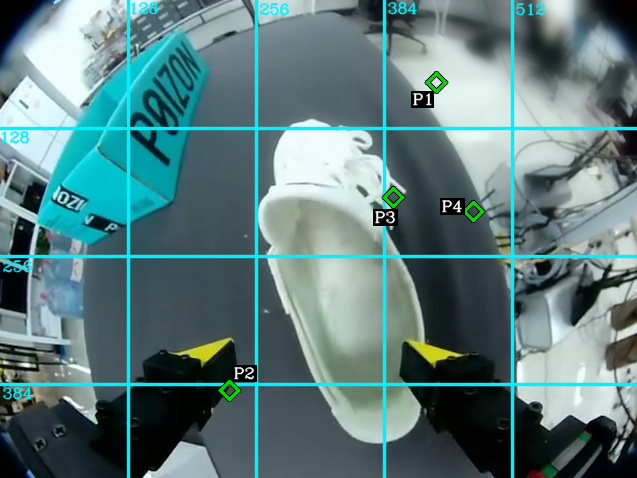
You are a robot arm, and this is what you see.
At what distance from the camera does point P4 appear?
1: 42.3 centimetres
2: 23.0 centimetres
2
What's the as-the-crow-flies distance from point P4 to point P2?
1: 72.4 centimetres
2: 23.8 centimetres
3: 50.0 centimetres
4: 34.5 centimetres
4
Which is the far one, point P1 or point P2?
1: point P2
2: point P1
2
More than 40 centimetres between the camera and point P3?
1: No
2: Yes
1
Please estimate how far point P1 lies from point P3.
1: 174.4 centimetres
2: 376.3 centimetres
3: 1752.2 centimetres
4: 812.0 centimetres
1
